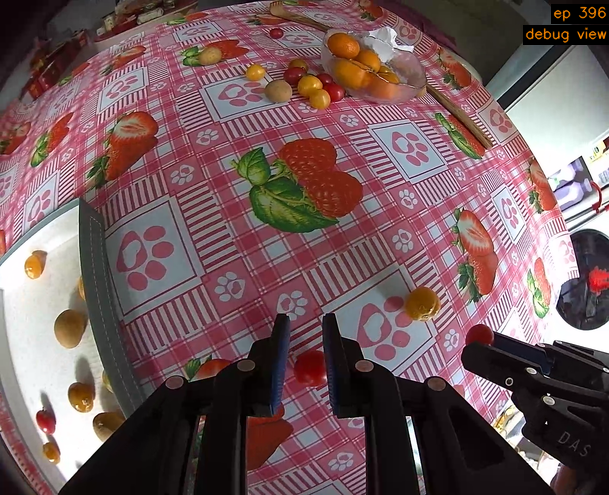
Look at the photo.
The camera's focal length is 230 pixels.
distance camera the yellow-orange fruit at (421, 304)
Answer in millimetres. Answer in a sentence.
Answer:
The z-distance from the camera to the yellow-orange fruit at (421, 304) is 144 millimetres.
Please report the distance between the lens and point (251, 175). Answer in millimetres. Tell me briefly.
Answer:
The camera sees point (251, 175) at a depth of 162 millimetres.
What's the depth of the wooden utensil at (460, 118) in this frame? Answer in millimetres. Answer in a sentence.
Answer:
The wooden utensil at (460, 118) has a depth from the camera of 240 millimetres.
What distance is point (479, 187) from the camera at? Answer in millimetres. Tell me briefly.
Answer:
Looking through the camera, point (479, 187) is about 216 millimetres away.
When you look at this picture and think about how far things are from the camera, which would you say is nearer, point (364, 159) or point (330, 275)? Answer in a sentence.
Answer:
Of point (364, 159) and point (330, 275), the camera is closer to point (330, 275).
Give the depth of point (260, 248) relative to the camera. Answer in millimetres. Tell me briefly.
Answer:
Point (260, 248) sits 151 millimetres from the camera.
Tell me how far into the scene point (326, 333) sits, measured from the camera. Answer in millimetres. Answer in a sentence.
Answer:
Seen from the camera, point (326, 333) lies at a depth of 102 millimetres.
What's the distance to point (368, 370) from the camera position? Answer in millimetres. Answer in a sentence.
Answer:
The distance from the camera to point (368, 370) comes out to 74 millimetres.
